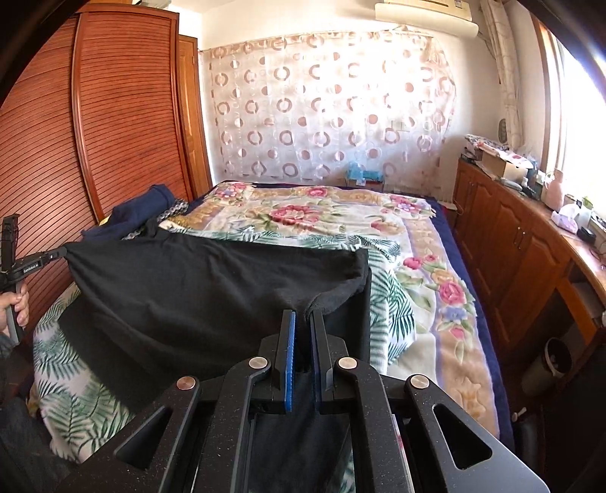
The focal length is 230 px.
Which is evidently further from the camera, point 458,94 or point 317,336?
point 458,94

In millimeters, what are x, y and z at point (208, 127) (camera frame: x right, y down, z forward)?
(-956, -1349, 2000)

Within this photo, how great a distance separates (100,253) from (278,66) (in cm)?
205.0

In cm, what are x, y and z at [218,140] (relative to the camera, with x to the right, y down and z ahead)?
(-85.0, -120.5, 207.0)

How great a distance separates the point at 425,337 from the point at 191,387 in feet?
1.988

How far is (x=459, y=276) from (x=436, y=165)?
1.368 metres

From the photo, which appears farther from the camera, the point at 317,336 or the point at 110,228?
the point at 110,228

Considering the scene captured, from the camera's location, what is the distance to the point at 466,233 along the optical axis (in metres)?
1.483

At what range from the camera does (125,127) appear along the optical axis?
779 millimetres

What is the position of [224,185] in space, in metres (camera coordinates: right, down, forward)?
(-0.543, -0.514, 1.525)

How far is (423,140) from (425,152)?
107 millimetres

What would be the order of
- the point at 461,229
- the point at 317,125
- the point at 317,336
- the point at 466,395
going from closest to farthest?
1. the point at 317,336
2. the point at 466,395
3. the point at 461,229
4. the point at 317,125

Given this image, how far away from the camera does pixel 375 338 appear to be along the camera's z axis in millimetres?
268

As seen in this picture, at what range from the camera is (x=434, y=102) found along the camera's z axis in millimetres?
1358

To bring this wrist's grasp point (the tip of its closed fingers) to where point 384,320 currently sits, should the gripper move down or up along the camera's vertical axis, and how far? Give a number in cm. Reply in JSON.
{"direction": "down", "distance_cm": 4.5}

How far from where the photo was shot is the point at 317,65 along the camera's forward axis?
1463 millimetres

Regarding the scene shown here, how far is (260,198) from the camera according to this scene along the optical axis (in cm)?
140.3

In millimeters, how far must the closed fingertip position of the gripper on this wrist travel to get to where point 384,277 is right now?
265

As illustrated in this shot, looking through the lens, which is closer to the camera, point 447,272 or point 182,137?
point 447,272

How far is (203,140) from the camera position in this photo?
6.733 ft

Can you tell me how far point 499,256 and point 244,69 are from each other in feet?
8.128

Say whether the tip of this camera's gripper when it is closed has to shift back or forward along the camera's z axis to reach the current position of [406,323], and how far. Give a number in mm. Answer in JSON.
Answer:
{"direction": "forward", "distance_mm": 313}

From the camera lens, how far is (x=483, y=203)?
3.996 feet

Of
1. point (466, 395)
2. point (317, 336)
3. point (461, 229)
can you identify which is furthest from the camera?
point (461, 229)

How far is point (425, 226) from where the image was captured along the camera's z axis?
103.5 centimetres

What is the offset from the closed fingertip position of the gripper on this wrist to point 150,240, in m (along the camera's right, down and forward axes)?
(-0.311, -0.074, 0.280)

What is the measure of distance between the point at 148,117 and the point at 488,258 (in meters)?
2.164
